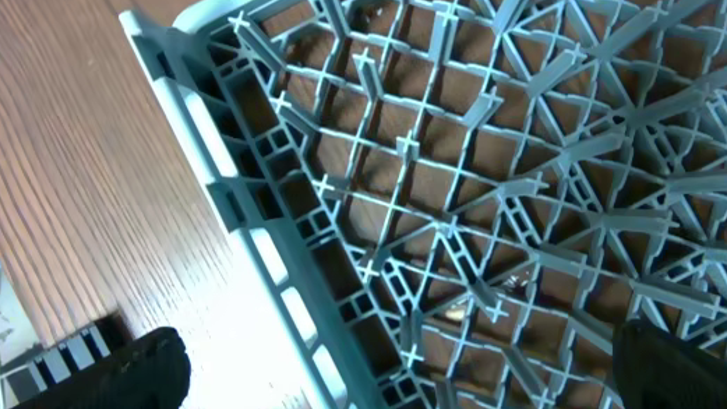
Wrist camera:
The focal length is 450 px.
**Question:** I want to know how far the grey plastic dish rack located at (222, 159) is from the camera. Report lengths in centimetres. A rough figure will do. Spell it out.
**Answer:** Twenty-seven centimetres.

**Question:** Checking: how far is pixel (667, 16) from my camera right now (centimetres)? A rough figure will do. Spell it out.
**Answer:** Thirty centimetres.

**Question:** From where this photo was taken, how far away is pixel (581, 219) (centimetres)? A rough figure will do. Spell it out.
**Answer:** Thirty-two centimetres.

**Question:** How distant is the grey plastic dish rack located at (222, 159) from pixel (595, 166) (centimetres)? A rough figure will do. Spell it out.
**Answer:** Twenty-five centimetres.

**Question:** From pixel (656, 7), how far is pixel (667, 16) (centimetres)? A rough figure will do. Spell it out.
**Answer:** Two centimetres.

